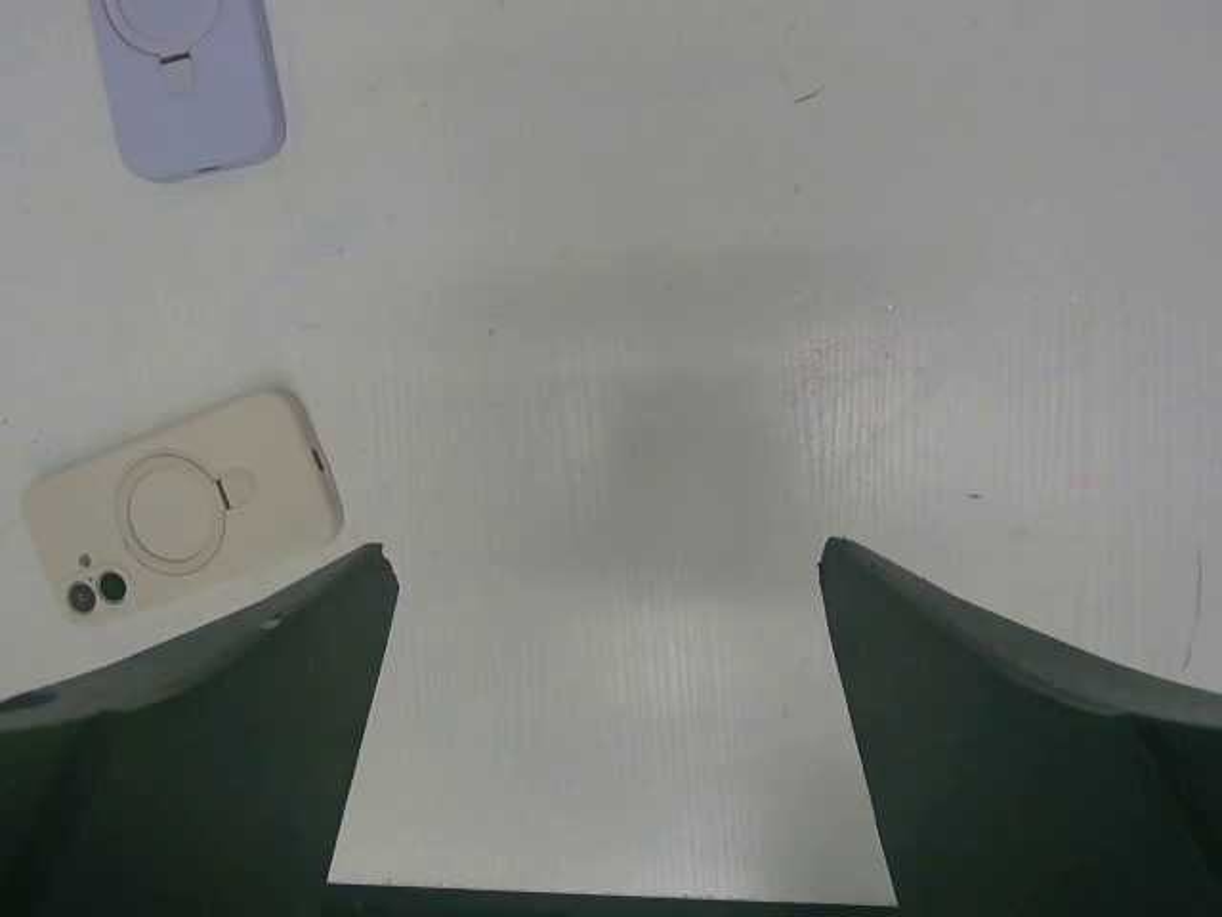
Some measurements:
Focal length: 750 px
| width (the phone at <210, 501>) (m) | 0.075 |
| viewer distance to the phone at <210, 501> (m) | 0.345 |
